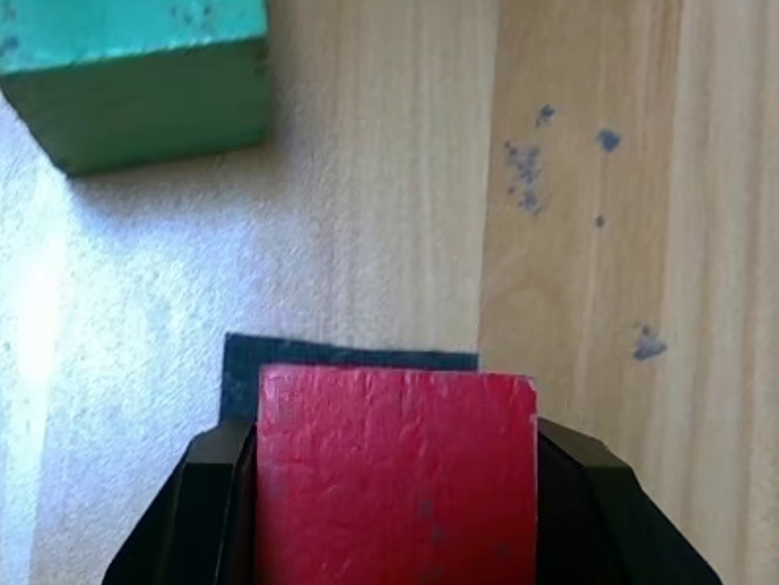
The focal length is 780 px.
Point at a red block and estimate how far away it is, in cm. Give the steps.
Location: (393, 507)
Opposite edges: (256, 509), (537, 514)
Size in the image = sqrt((537 - 256)^2 + (514 - 509)^2) = 281 px
Real size: about 3.8 cm
Depth = focal length * real size / size in the image = 780 * 3.8 / 281 = 10.5 cm
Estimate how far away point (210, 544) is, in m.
0.089
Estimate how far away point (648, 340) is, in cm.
15.6
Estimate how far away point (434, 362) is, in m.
0.152
